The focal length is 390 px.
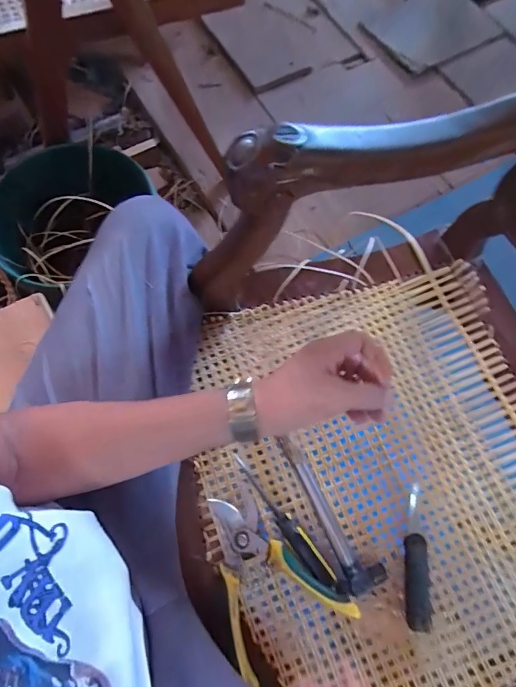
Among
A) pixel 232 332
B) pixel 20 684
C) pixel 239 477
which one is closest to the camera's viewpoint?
pixel 20 684

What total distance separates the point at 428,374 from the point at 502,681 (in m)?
0.333

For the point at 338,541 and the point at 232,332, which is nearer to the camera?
the point at 338,541

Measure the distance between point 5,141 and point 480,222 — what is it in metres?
1.308

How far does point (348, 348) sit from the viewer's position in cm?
36.9

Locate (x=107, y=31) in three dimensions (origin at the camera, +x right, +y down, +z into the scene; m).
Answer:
(-0.252, -0.525, 0.651)

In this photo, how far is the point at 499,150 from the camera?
1.100 feet

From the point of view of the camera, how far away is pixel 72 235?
69.6cm

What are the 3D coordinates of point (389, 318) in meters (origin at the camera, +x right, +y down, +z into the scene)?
(0.180, -0.034, 0.530)

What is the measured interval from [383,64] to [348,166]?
1401mm

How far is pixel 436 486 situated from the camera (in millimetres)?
465

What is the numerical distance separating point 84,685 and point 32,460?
0.557ft

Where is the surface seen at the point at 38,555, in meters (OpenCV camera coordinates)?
(-0.155, 0.150, 0.273)

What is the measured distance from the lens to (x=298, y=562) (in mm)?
419

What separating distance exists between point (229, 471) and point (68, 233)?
517 millimetres

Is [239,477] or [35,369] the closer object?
[35,369]

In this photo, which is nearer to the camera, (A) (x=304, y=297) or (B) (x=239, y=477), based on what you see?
(B) (x=239, y=477)

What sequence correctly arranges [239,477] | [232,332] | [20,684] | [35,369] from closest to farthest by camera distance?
[20,684]
[35,369]
[239,477]
[232,332]

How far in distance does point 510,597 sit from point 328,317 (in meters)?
0.380

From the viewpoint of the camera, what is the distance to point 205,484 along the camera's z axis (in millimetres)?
464

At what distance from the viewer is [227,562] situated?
42.8 cm

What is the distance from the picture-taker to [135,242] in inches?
17.14

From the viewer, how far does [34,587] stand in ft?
0.871
